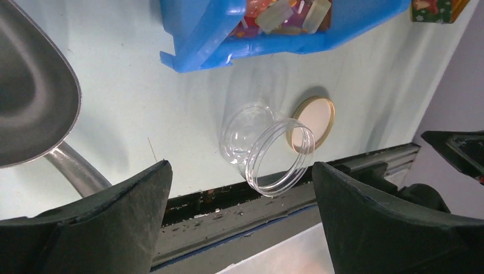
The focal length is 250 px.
Q: In the wrist camera image, does the gold-rimmed lid at pixel (315, 112) need to be moved right or left to be at the blue bin at pixel (200, 21)? Return JSON.
A: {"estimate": "left"}
Q: From where the camera sits, is the gold-rimmed lid at pixel (315, 112) closer or farther than the blue bin at pixel (200, 21)? Return JSON.
A: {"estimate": "farther"}
Q: With respect to the picture, does the gold-rimmed lid at pixel (315, 112) head down or up to reach the blue bin at pixel (200, 21)? Return JSON.
A: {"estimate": "up"}
